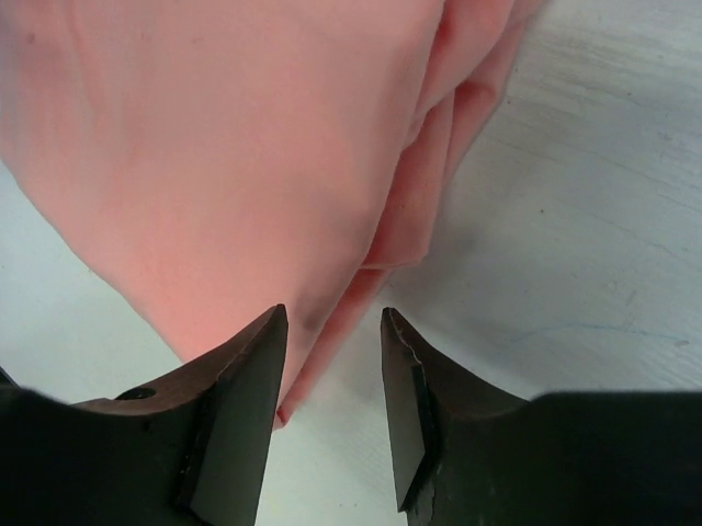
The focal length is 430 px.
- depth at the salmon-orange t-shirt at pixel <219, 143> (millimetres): 168
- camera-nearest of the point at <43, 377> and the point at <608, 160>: point at <608, 160>
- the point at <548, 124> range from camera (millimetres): 134
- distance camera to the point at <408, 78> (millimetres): 114
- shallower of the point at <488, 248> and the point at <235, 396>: point at <235, 396>
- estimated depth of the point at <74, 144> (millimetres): 213
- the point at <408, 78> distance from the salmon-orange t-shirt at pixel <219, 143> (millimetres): 86
